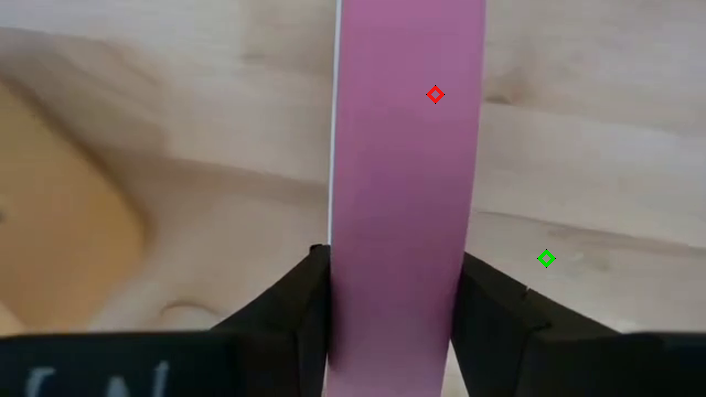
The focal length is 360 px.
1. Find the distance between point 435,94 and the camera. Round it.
That's 8cm.
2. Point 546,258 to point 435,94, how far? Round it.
Just about 12cm.
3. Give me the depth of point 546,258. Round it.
Maybe 17cm.
